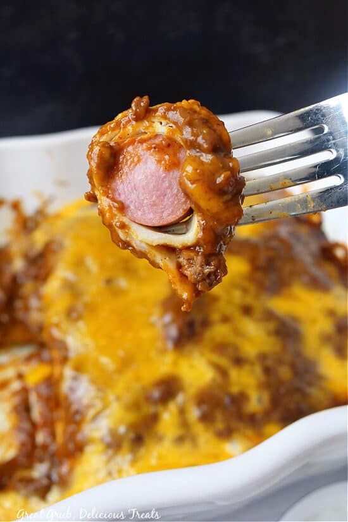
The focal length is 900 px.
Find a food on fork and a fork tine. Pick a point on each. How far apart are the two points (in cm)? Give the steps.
Food on fork: at (169, 189), depth ≈ 21.9 cm
Fork tine: at (293, 177), depth ≈ 23.3 cm
Difference across the image ≈ 3.2 cm
Depth difference = 23.3 - 21.9 = 1.4 cm
Distance = sqrt(difference across the image^2 + depth difference^2) = sqrt(3.2^2 + 1.4^2) = 3.5 cm
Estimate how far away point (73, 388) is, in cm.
29.3
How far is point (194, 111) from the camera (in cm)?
21.6
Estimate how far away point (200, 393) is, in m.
0.283
